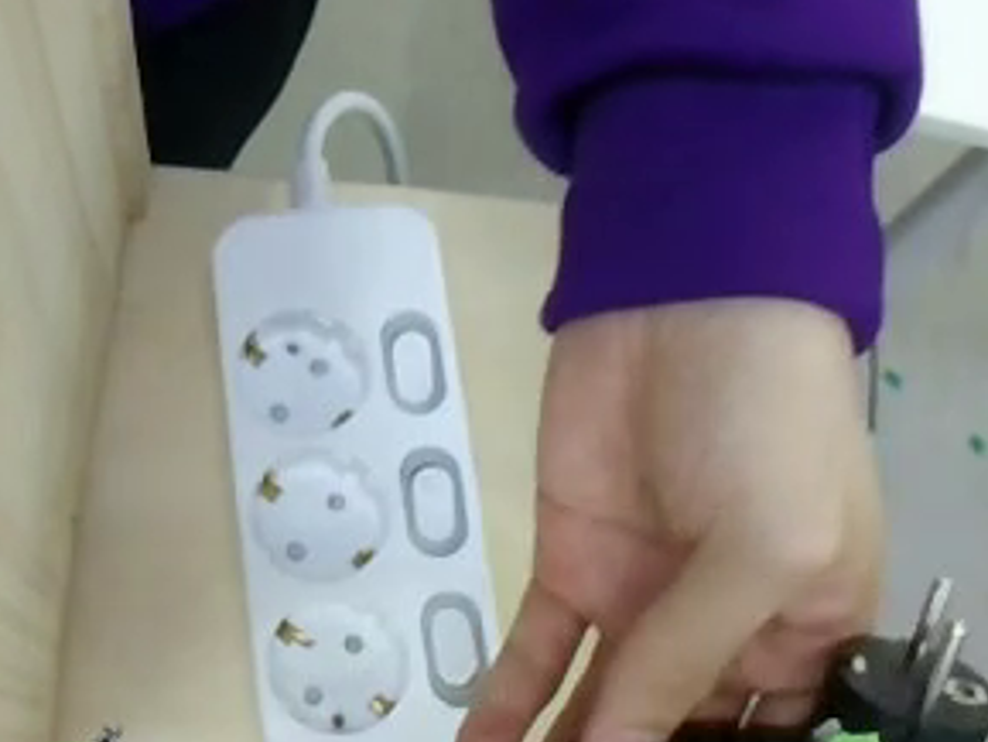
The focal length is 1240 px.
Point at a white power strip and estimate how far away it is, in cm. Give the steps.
Position in the image: (370, 603)
Edge pixels: (241, 518), (475, 492)
Apparent size = sqrt((475 - 241)**2 + (518 - 492)**2) = 235 px
Actual size ~ 6.6 cm
Depth = focal length * actual size / apparent size = 1240 * 6.6 / 235 = 34.8 cm
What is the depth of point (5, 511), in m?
0.272
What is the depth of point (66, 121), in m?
0.274
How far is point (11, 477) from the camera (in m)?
0.272
